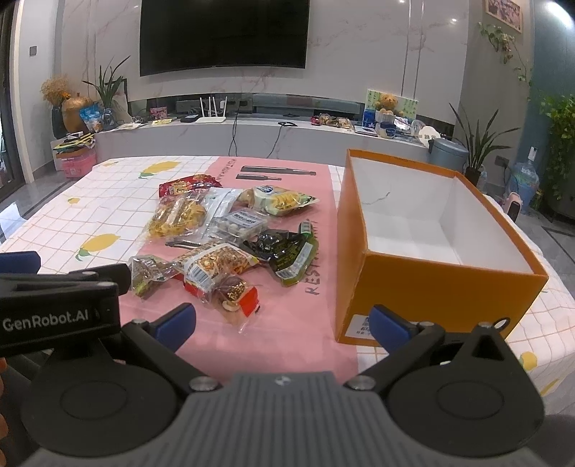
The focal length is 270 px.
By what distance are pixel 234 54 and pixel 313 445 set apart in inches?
74.91

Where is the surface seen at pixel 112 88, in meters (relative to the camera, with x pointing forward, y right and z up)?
(1.524, -1.339, 1.197)

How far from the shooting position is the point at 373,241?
1.319ft

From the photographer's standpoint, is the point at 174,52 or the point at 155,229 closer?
the point at 155,229

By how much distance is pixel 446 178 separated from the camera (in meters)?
0.413

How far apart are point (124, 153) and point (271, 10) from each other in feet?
4.730

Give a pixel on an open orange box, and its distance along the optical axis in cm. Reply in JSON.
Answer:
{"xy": [431, 280], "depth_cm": 19.1}

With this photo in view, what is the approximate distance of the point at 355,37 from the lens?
136.0cm

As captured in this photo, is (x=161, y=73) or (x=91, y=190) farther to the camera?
(x=161, y=73)

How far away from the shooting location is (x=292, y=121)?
1707 millimetres

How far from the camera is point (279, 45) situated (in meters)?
1.374

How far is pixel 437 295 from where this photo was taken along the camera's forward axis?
198 mm

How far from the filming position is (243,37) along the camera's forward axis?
4.428 feet

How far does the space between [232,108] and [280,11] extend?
0.777m

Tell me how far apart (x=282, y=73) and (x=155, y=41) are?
0.963 metres

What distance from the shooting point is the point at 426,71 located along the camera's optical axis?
1428mm

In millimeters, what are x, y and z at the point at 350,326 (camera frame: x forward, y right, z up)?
(233, 60, -77)
